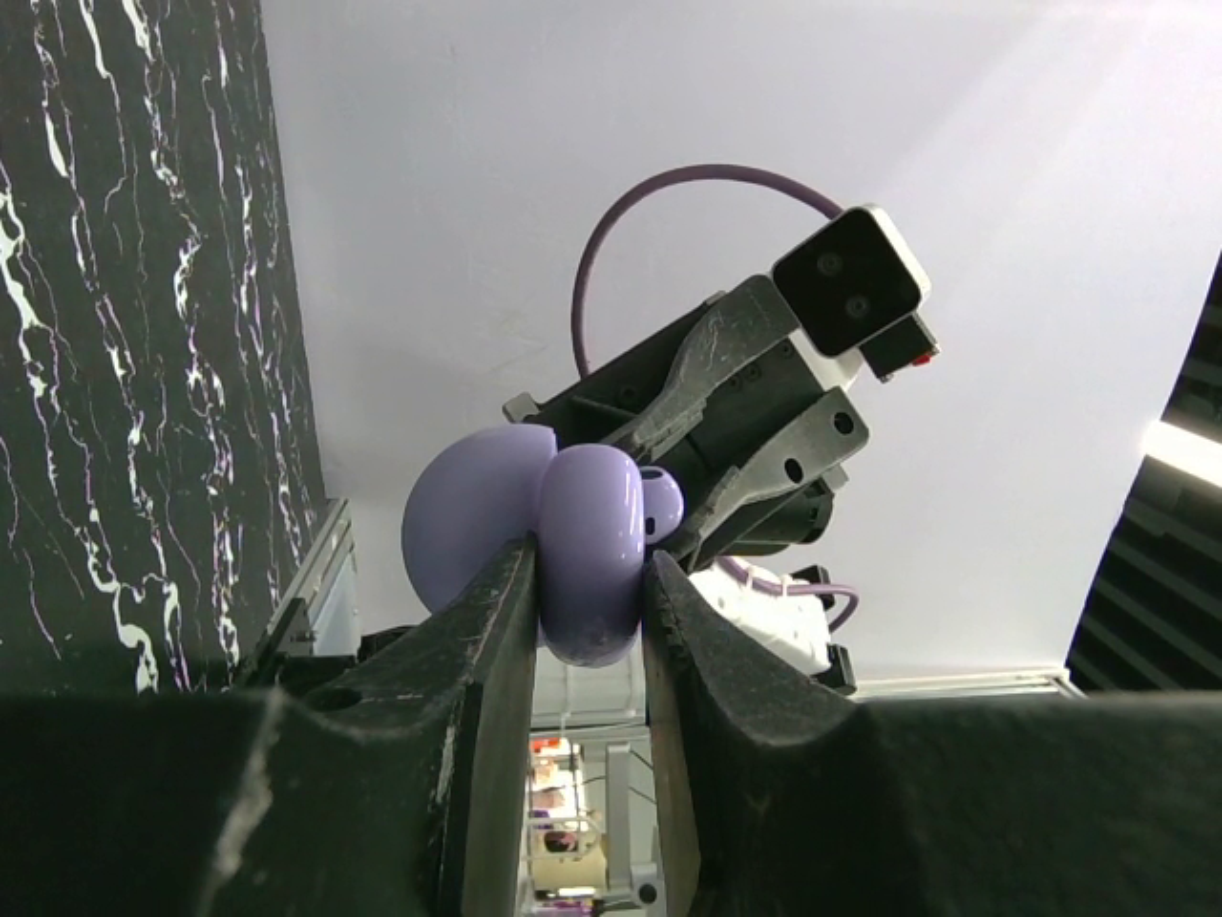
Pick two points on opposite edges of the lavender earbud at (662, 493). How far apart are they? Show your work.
Real span ≈ 1.5 cm
Opposite edges: (660, 469), (666, 537)
Apparent span = √((666 − 660)² + (537 − 469)²) = 68 px
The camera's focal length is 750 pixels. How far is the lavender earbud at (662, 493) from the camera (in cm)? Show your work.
Distance = focal length × real span ÷ apparent span = 750 × 1.5 ÷ 68 = 16.5 cm
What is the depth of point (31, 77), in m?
0.318
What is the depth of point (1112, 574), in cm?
252.1
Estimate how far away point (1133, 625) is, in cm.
248.9
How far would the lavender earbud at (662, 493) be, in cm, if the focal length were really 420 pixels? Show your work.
Distance = focal length × real span ÷ apparent span = 420 × 1.5 ÷ 68 = 9.3 cm
